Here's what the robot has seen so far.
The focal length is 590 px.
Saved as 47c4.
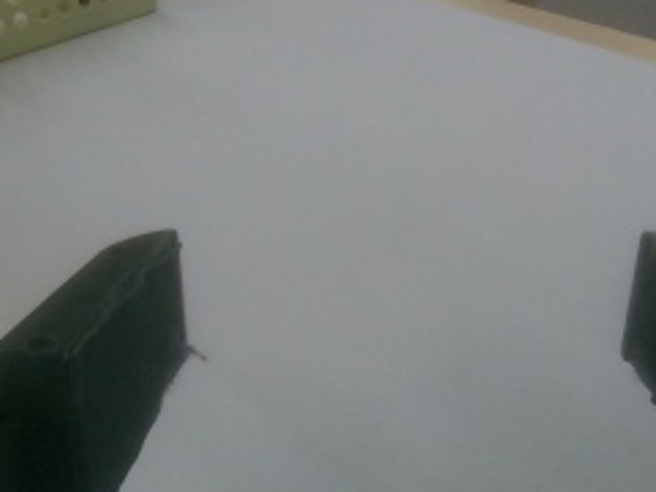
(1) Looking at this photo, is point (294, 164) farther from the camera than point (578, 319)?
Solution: Yes.
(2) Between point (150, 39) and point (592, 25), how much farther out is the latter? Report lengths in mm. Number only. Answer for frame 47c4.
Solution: 65
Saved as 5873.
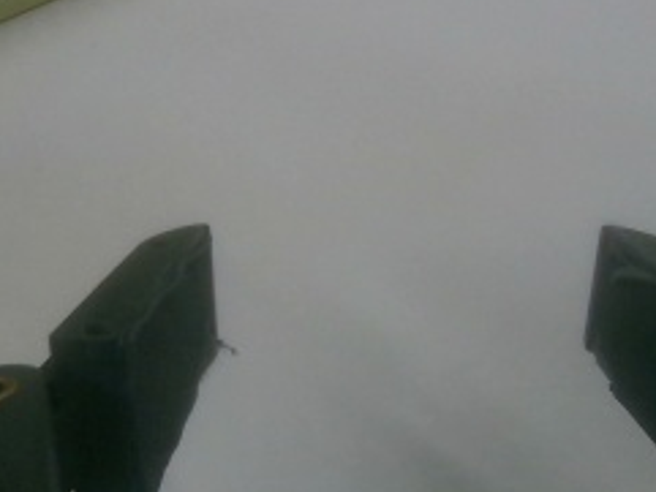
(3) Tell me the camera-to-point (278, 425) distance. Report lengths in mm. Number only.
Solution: 158
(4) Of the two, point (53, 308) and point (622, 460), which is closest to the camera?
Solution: point (622, 460)
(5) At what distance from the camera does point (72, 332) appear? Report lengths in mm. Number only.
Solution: 68
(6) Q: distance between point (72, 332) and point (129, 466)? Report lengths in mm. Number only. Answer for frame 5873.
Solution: 17
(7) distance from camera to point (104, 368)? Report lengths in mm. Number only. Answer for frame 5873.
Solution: 68
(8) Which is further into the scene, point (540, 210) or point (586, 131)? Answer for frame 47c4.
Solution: point (586, 131)
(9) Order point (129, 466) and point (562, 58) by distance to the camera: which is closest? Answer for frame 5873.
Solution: point (129, 466)
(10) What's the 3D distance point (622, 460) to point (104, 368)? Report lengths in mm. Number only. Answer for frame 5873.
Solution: 125
